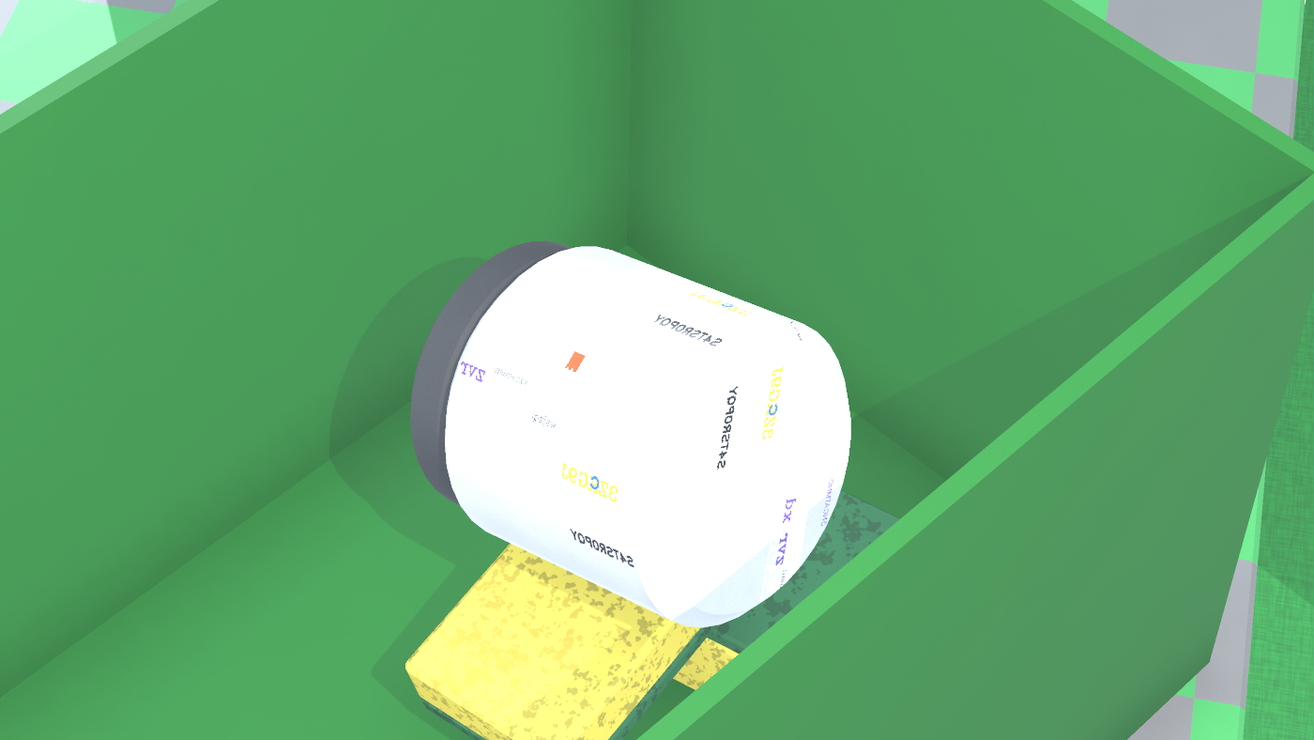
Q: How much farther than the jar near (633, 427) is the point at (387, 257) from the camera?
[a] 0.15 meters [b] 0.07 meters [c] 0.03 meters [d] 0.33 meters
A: a
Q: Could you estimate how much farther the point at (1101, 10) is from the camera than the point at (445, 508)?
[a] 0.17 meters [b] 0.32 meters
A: a
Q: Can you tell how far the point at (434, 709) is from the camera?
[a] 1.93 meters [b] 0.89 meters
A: b
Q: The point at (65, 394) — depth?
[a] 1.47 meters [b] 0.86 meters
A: b
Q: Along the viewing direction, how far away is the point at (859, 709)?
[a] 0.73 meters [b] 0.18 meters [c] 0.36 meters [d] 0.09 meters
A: a
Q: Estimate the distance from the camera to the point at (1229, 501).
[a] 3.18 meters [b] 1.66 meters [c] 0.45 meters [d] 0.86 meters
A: d
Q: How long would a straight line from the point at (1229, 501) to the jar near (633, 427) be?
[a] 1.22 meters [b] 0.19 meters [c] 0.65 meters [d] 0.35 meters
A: b
